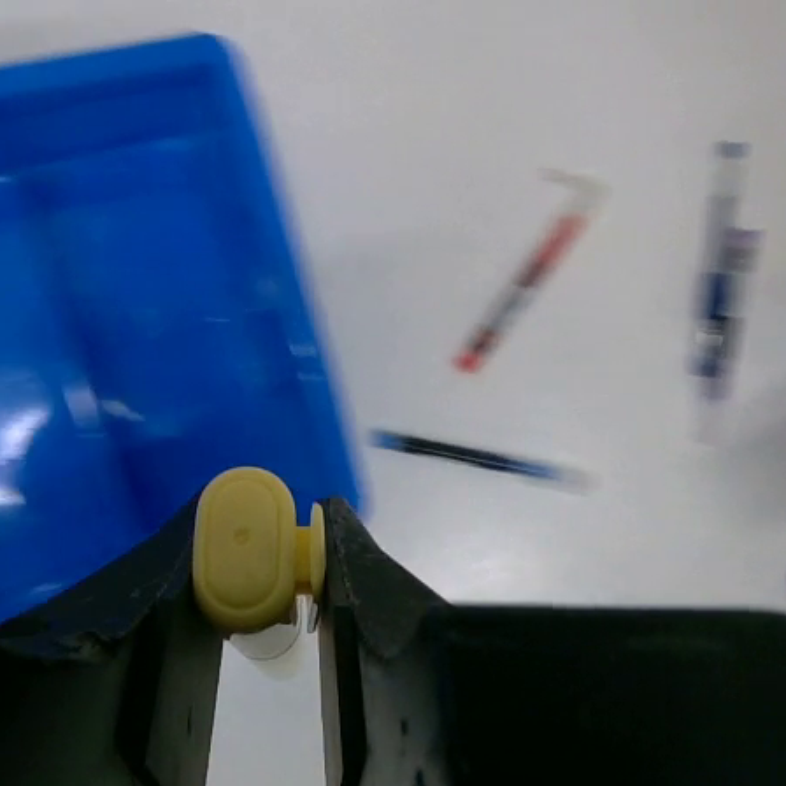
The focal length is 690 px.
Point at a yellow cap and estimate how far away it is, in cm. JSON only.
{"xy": [255, 560], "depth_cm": 10.5}
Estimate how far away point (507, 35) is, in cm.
38.5
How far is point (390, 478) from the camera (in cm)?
37.4
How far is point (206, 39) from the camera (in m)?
0.256
